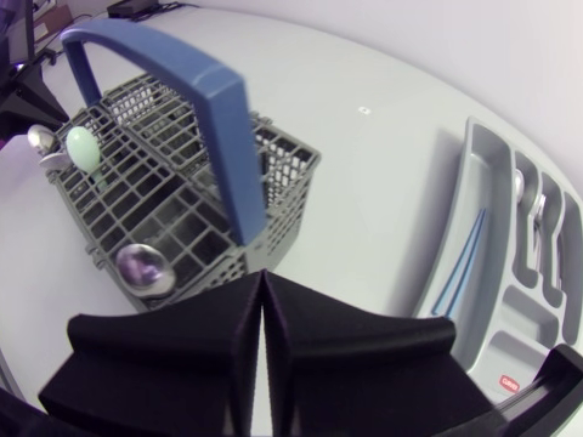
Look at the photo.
| estimated 3D distance, the spot at pixel <383, 18> to the spot at pixel <67, 168> | 64.6 cm |
| the spot at pixel <383, 18> farther than the spot at pixel <67, 168> by | 31.7 cm |
| larger camera distance the spot at pixel <311, 12> or the spot at pixel <38, 179> | the spot at pixel <311, 12> |
| lens-to-spot at pixel <363, 346> distance | 4.1 cm |
| the spot at pixel <328, 126> or the spot at pixel <476, 271> in front | the spot at pixel <476, 271> |
